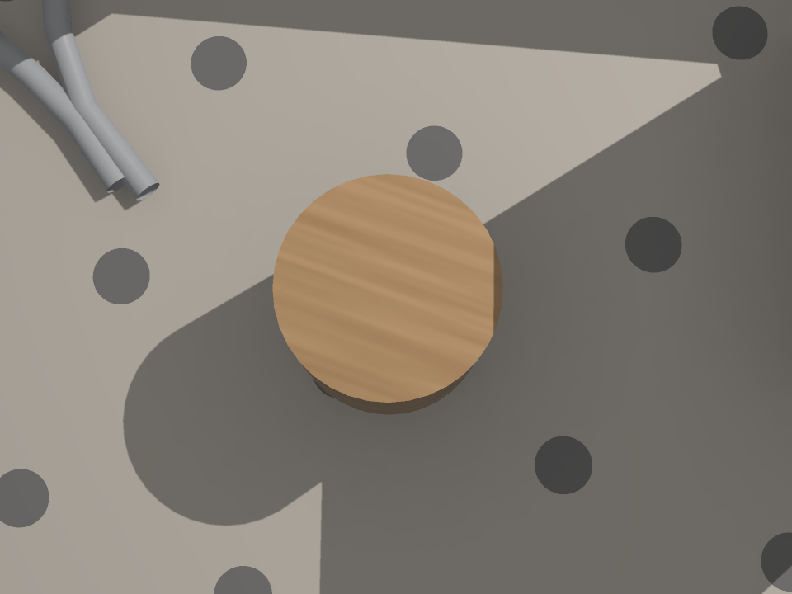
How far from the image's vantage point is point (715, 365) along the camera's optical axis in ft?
1.076

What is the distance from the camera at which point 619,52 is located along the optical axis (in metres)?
0.338

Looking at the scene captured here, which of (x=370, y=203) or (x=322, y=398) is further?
(x=322, y=398)

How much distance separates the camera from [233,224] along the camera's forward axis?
33.2cm

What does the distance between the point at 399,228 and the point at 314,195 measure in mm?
60

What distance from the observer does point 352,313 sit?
276mm

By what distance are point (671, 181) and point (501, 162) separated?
0.041 m

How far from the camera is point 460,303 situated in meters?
0.276

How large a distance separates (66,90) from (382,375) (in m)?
0.114

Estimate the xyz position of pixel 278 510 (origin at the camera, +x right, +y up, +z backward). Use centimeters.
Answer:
(-2.7, -4.9, -32.4)

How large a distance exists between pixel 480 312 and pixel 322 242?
34 millimetres

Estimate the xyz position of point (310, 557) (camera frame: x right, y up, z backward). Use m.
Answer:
(-0.020, -0.060, -0.322)

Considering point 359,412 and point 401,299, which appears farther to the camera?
point 359,412

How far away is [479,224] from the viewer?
278 mm

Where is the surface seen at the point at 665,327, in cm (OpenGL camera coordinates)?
(6.4, -0.7, -32.9)

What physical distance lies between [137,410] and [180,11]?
9.7cm

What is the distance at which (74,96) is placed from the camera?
1.080ft

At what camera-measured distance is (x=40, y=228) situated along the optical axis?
0.332 m

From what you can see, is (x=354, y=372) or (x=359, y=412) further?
(x=359, y=412)

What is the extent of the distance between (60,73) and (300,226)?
8.9 cm

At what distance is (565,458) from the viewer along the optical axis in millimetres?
325
